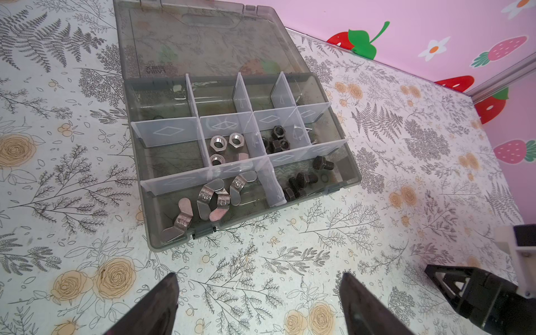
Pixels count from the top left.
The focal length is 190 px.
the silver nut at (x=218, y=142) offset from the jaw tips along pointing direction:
8 inches
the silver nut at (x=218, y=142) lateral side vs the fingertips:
Left
